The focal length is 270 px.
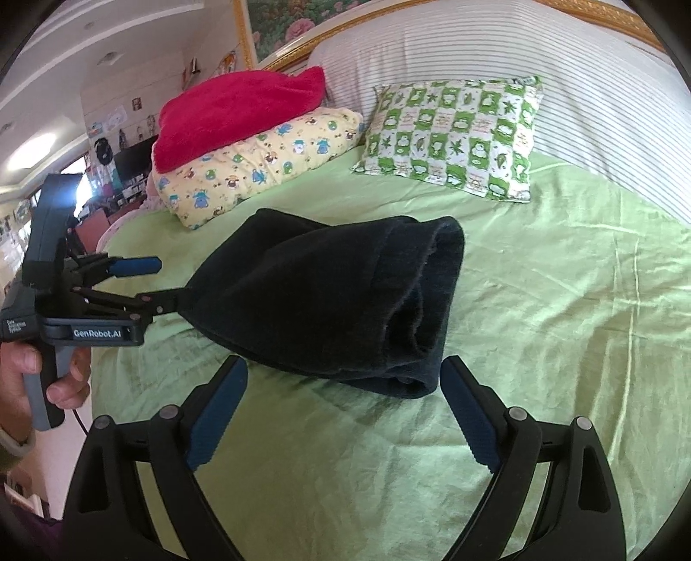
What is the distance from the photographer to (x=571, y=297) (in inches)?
7.61

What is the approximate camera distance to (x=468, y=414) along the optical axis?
0.259 ft

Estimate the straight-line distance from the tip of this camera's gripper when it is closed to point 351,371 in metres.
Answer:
0.021

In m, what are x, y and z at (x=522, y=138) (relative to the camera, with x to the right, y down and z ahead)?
(0.269, -0.219, 0.286)

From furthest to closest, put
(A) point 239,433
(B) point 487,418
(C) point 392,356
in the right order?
1. (A) point 239,433
2. (C) point 392,356
3. (B) point 487,418

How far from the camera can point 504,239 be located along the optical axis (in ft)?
0.893

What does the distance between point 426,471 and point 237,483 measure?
0.119 meters

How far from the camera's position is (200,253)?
0.380m

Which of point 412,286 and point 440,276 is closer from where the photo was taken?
point 412,286

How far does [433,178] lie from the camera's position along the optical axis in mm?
406

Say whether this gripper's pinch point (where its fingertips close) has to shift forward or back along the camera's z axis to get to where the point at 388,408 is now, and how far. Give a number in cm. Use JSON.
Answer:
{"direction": "forward", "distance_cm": 3.2}

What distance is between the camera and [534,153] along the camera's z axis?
31.1 centimetres

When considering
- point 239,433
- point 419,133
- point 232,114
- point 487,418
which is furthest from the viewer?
point 232,114

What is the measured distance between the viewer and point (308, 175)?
1.833ft

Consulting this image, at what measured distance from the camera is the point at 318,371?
6.09 inches

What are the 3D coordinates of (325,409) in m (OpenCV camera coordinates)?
(-0.012, 0.085, 0.167)

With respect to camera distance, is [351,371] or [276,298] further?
[276,298]

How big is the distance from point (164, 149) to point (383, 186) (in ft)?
1.472

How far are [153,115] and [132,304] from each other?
3130mm

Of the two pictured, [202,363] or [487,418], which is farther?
[202,363]

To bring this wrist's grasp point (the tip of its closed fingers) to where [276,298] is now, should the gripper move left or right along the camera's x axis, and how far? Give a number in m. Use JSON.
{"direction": "left", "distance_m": 0.047}

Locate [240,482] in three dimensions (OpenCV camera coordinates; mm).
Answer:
(-66, 128, 126)

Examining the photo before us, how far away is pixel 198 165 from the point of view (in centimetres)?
45.9

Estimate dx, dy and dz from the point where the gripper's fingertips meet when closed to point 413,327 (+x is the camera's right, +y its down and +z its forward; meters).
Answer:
(0.036, -0.013, 0.008)

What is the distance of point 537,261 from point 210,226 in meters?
0.533

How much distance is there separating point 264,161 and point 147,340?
0.434 m

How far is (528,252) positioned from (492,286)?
8.4cm
